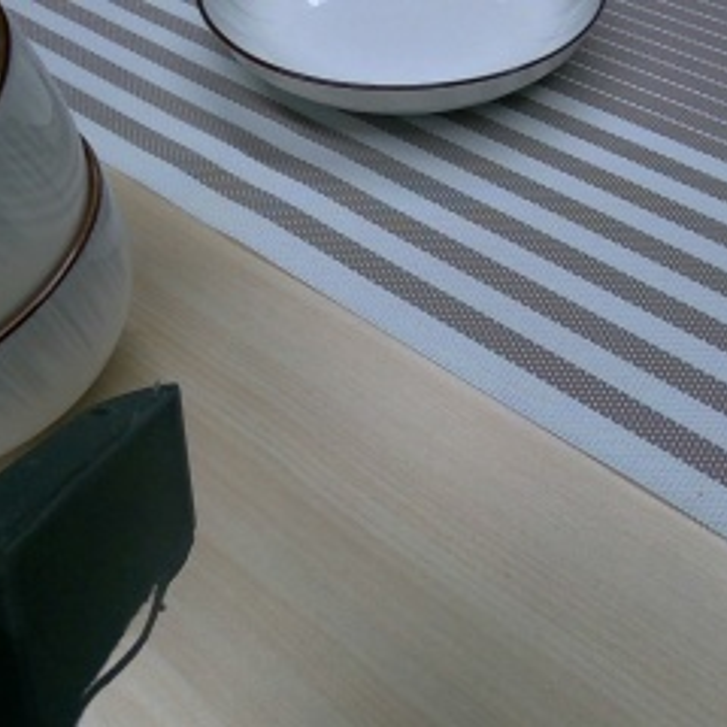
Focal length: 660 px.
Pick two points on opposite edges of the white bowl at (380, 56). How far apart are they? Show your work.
True size ~ 13.2 cm
Edges: (234, 57), (567, 57)
Apparent size = 567 - 234 = 333 px
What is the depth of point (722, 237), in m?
0.247
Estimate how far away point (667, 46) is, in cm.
31.6
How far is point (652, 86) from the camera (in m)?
0.299
